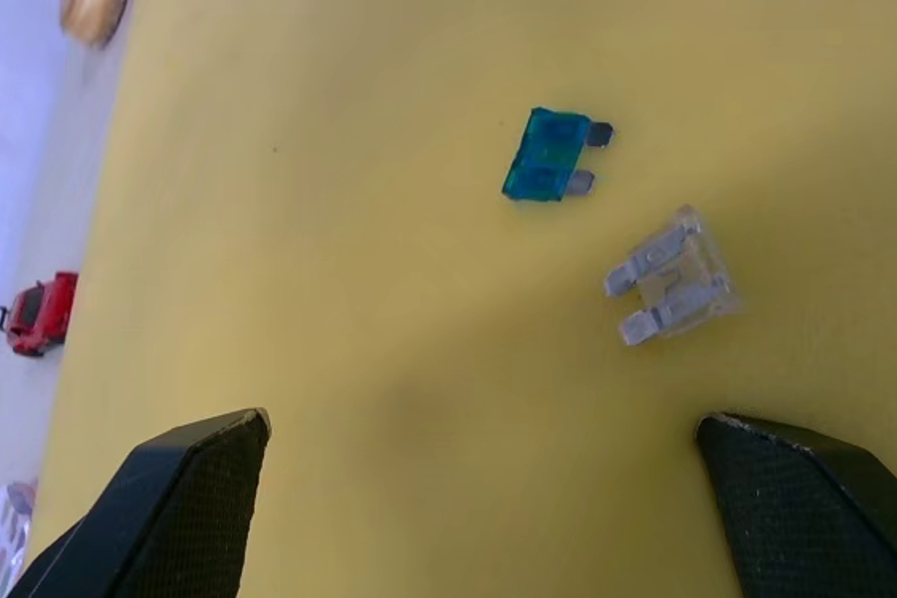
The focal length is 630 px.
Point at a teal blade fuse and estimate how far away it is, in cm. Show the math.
Location: (547, 156)
Endpoints: (542, 201), (575, 113)
Span in pixels = √((575 - 542)² + (201 - 113)²) = 94 px
Actual span ≈ 1.6 cm
Depth = focal length × actual span / span in pixels = 630 × 1.6 / 94 = 10.7 cm
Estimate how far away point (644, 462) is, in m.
0.10
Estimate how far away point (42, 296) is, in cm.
40.0
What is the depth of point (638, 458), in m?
0.10
